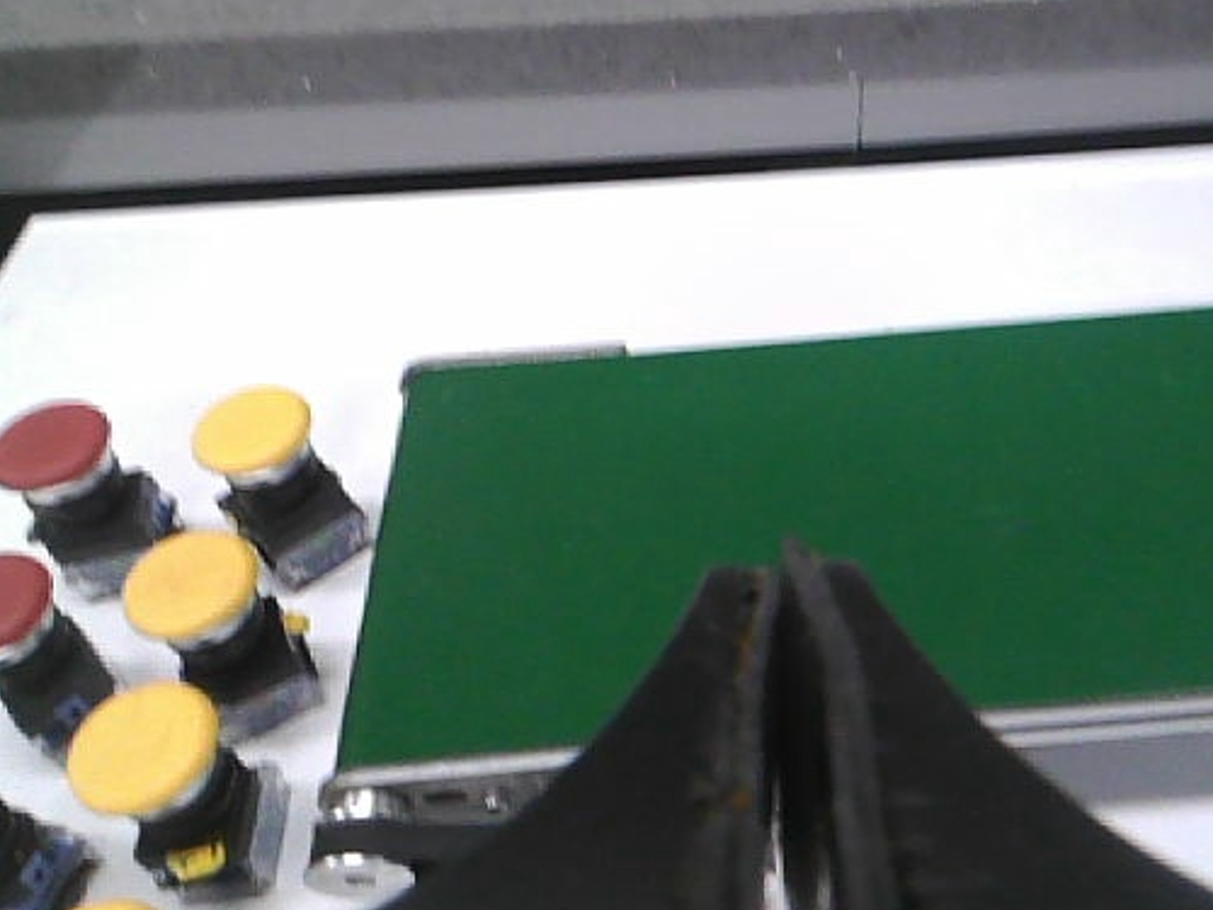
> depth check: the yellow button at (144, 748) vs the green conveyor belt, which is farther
Measured from the camera, the farther of the yellow button at (144, 748) and the green conveyor belt is the green conveyor belt.
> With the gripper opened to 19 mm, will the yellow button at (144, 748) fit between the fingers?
no
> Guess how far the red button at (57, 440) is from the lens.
The estimated depth of the red button at (57, 440) from the camera is 388 mm.
